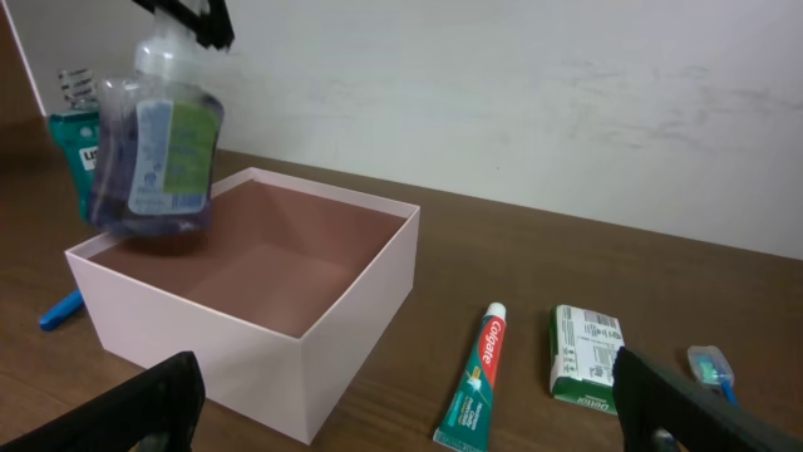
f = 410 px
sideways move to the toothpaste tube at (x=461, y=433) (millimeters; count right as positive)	+40
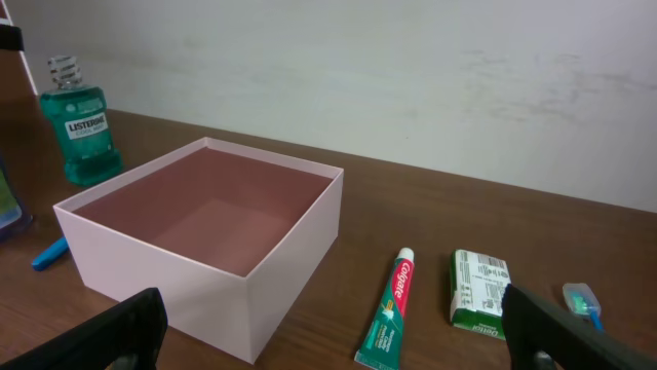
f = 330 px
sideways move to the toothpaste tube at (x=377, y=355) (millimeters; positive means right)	+40
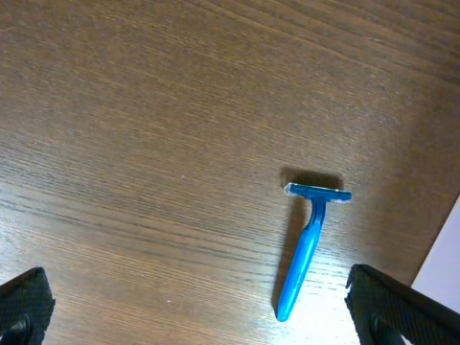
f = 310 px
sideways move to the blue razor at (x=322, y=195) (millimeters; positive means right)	+79
